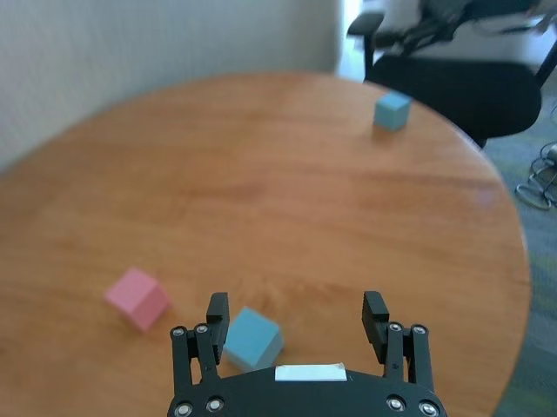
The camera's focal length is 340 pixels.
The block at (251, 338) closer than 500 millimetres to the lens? yep
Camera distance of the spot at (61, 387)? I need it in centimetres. 24.3 centimetres
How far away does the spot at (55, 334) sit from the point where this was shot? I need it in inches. 10.8 inches
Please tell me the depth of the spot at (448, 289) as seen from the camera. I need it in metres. 0.265 metres
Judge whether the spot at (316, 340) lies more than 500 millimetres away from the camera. nope
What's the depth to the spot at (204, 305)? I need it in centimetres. 27.8 centimetres
